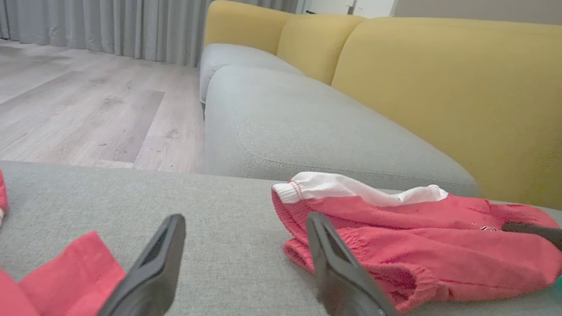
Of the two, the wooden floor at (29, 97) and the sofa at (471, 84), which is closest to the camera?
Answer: the sofa
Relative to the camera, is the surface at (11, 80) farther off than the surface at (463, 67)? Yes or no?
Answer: yes
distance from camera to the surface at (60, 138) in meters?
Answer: 1.16 m
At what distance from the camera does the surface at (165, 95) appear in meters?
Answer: 2.08 m
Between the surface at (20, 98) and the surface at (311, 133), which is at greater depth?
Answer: the surface at (20, 98)
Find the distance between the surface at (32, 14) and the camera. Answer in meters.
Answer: 2.82 m
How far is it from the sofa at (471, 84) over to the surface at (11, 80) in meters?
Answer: 2.29 m
